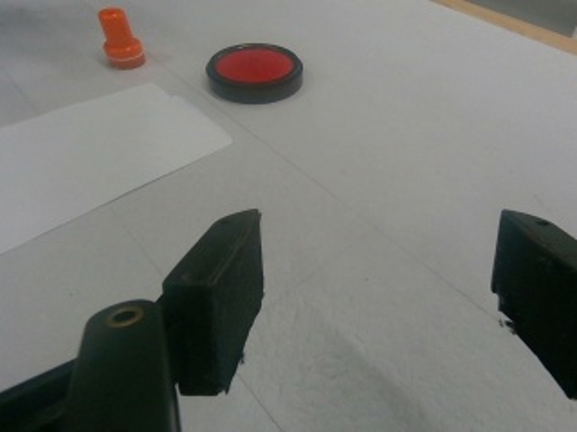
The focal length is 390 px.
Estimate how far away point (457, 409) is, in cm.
13.9
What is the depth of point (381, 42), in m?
0.351
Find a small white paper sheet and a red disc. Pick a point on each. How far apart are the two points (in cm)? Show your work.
Small white paper sheet: at (56, 164), depth ≈ 21.5 cm
Red disc: at (253, 65), depth ≈ 28.2 cm
Difference across the image ≈ 12.3 cm
Depth difference = 28.2 - 21.5 = 6.7 cm
Distance = √(difference across the image² + depth difference²) = √(12.3² + 6.7²) = 14.0 cm
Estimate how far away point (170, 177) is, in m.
0.213
